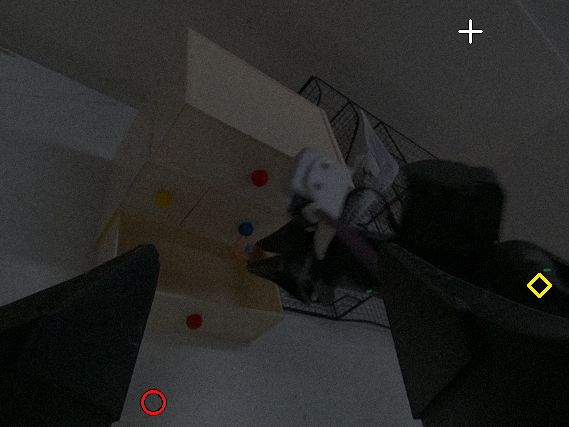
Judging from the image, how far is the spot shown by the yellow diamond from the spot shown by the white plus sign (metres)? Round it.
Roughly 0.64 meters
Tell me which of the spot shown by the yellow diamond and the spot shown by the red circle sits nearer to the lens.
The spot shown by the yellow diamond
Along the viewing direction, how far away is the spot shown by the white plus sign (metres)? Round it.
Roughly 0.74 meters
